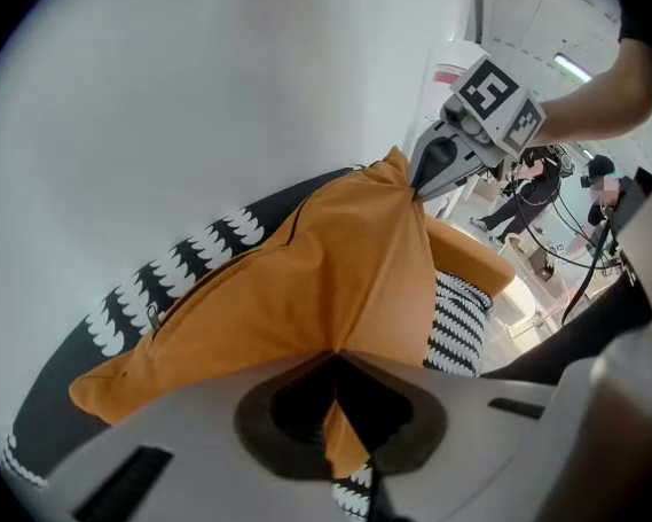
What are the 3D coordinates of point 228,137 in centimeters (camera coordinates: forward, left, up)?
(20.0, 13.9, 17.7)

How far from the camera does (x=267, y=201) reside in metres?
0.31

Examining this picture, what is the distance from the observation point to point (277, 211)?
0.31m

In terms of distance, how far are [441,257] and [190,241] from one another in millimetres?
683

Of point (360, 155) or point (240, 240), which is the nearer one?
point (240, 240)

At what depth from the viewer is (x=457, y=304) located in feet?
1.51

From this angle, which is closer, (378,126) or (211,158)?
(211,158)

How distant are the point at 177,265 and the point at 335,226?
0.23m

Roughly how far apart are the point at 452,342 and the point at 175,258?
0.62m

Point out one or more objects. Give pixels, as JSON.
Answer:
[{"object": "orange cloth", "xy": [307, 283]}]

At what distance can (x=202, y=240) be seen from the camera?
0.23m

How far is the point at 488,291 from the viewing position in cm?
46.6

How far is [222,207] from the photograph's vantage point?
251mm

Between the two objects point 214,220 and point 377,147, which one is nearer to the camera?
point 214,220

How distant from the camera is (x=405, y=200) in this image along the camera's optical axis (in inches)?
7.68

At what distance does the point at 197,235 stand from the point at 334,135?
0.36 m

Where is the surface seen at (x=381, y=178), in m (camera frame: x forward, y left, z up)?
(0.212, -0.072, 0.110)

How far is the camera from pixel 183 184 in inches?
7.30
